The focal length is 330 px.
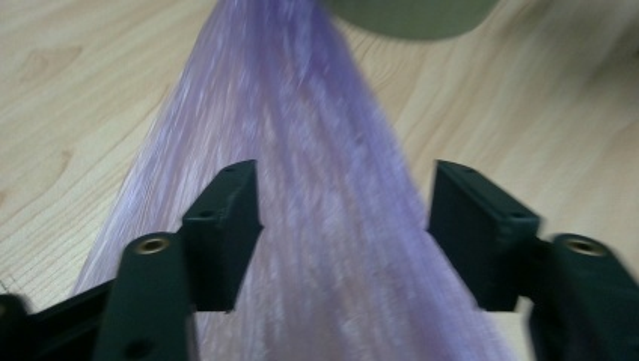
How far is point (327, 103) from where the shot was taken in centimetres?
20.5

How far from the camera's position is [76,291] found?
144 mm

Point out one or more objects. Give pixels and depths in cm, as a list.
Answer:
- bag (317, 187): 17.8 cm

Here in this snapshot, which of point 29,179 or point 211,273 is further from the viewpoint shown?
point 29,179

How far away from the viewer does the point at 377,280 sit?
159 millimetres

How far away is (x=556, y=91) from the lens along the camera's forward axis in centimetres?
23.1

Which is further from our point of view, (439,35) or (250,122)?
(439,35)

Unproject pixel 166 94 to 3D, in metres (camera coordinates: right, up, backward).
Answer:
(-0.093, 0.053, -0.198)

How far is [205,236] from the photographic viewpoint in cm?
7.2

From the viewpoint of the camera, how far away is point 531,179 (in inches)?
7.62

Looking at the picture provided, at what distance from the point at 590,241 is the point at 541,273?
0.012 meters

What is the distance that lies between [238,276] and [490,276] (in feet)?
0.200

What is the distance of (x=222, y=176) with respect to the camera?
9.5cm

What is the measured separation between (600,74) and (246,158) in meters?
0.268

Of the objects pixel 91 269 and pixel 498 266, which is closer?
pixel 498 266

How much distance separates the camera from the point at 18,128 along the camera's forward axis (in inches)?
6.99

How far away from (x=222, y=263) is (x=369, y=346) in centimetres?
10.2

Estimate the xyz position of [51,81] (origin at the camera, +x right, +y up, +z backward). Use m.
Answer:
(-0.160, 0.059, -0.194)
